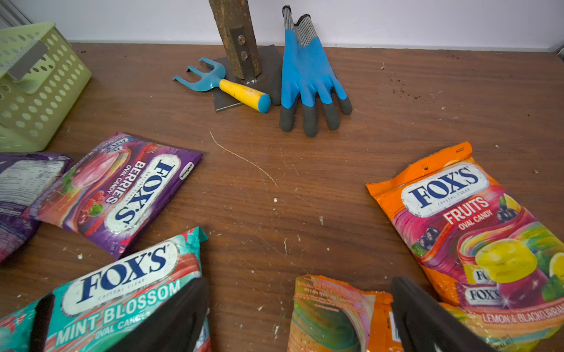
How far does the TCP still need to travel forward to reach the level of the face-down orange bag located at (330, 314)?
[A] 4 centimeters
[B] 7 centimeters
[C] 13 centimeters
A
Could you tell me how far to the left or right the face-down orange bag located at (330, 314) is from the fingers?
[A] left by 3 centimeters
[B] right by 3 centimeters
B
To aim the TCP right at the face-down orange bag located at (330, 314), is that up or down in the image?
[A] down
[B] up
A
